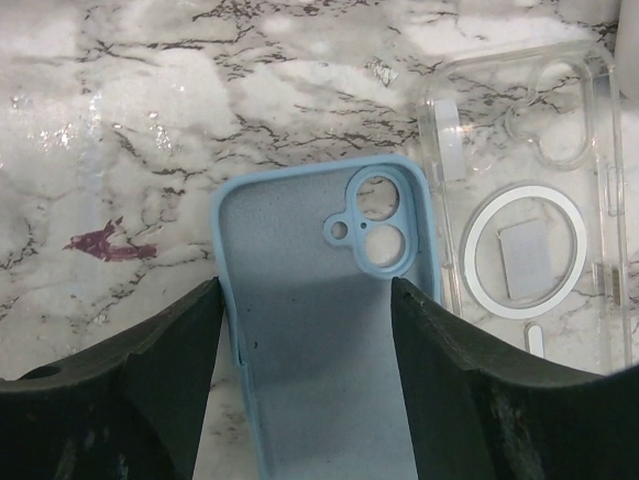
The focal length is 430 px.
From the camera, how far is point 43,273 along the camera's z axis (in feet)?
0.469

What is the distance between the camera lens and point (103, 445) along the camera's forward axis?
0.072 metres

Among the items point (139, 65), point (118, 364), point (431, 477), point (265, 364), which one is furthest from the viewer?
point (265, 364)

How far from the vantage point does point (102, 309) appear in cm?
14.8

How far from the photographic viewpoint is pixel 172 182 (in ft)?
0.477

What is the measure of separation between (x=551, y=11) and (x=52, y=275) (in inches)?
7.98

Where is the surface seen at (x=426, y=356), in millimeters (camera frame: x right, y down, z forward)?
(26, 28, 103)

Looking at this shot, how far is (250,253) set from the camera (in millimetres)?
153

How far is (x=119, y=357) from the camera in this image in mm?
85

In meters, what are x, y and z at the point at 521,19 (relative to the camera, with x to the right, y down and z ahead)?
(0.076, -0.082, 0.157)

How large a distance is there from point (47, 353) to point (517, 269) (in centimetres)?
17.7

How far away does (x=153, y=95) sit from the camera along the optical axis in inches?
5.52

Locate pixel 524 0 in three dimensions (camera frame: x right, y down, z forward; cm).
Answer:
(7.6, -8.9, 15.6)

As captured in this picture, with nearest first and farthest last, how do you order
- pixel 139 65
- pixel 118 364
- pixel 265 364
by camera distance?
pixel 118 364, pixel 139 65, pixel 265 364

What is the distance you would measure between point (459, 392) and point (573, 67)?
0.483ft

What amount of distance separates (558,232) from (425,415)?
0.109 m

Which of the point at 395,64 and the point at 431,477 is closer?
the point at 431,477

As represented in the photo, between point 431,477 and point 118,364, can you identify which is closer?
point 118,364

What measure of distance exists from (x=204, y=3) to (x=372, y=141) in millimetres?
72

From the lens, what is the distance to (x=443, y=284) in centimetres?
16.8

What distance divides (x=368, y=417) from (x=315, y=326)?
4.5cm

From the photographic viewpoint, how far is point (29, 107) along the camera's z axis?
13.5 centimetres

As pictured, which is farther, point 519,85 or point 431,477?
point 519,85
